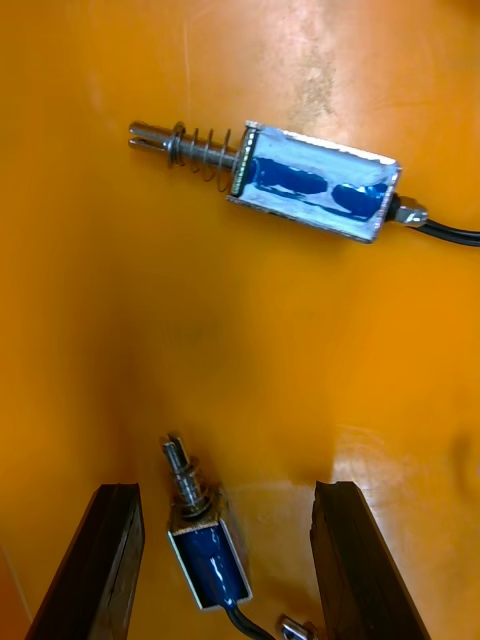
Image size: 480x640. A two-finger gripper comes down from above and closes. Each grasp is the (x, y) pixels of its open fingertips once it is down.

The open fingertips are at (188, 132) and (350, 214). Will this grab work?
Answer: No

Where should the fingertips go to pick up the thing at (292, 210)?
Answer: [[243, 261], [303, 78]]

